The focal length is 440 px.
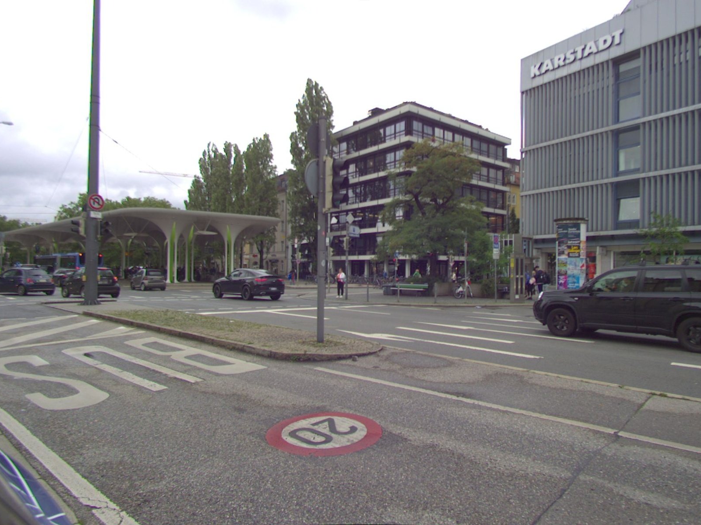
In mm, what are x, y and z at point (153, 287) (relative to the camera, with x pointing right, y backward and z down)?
(-13758, -31169, 1699)

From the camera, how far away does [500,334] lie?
10.1 m

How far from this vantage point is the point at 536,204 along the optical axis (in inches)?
1508

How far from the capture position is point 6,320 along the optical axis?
40.8 feet

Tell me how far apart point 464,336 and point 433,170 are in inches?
622

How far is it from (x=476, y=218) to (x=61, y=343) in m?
24.3

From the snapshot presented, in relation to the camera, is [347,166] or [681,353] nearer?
[347,166]

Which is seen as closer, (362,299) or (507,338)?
(507,338)

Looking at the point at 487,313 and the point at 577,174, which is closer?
the point at 487,313

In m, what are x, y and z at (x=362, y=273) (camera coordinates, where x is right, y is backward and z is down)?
(1.90, -68.24, 1.67)

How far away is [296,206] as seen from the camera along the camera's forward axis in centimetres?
6088

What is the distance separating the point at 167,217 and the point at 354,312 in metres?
31.0

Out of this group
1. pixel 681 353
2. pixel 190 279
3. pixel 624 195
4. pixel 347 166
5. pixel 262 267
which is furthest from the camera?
pixel 262 267

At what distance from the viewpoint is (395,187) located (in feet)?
87.5

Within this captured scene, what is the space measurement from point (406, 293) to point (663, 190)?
67.7 ft

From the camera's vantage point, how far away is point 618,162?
32.8 meters

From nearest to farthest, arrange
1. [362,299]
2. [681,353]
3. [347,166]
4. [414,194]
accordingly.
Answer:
[347,166] < [681,353] < [362,299] < [414,194]

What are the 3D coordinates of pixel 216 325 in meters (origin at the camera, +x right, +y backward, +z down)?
(-3.04, -10.06, 1.40)

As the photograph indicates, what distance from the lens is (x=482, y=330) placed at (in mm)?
10844

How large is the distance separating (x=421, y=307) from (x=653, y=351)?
10.9 m

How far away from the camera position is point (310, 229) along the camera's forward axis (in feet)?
196

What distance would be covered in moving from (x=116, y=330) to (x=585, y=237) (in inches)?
792

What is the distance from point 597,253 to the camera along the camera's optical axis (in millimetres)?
35288
